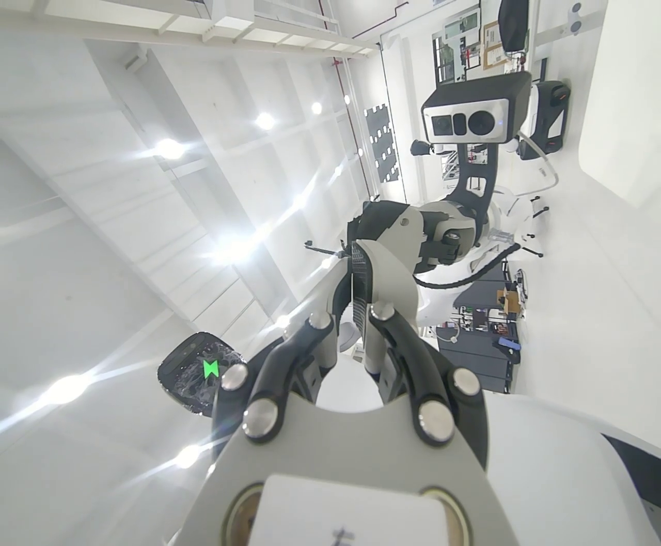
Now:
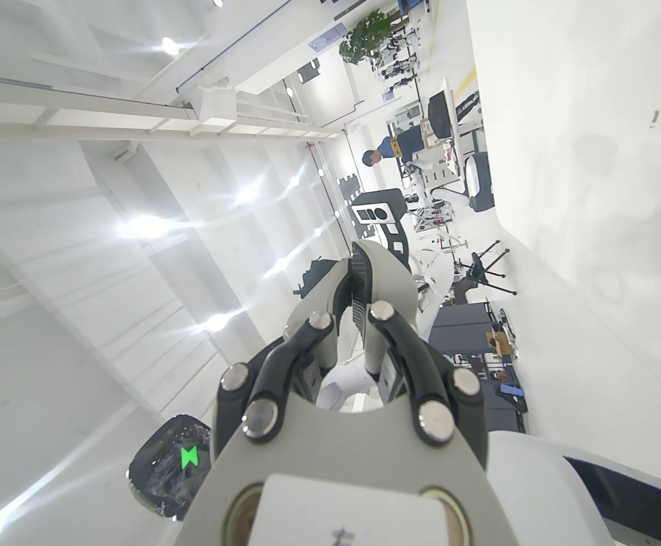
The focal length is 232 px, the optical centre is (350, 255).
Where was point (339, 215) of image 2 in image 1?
[362, 153]
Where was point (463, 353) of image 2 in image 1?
[468, 306]
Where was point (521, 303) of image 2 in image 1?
[544, 266]
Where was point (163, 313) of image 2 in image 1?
[189, 238]
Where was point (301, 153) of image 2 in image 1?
[326, 72]
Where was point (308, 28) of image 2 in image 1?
out of view
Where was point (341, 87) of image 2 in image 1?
out of view
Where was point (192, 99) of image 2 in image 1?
out of view
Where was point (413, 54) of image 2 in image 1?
out of view
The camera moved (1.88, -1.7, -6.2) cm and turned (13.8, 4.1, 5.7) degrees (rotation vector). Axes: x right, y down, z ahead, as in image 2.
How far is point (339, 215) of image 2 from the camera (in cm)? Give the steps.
Same point in image 1: (362, 153)
Lens distortion: small
Without the rotation = (362, 153) rotated by (-13.8, -4.1, -5.7) degrees = (338, 214)
Disparity in x = 338 - 339 = -1 px, too small to triangulate
Depth by eye ≈ 800.6 cm
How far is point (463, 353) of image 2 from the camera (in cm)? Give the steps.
Same point in image 1: (468, 306)
Lens distortion: small
Without the rotation = (468, 306) rotated by (-13.8, -4.1, -5.7) degrees = (464, 354)
Disparity in x = 464 - 463 = 1 px, too small to triangulate
Depth by eye ≈ 374.0 cm
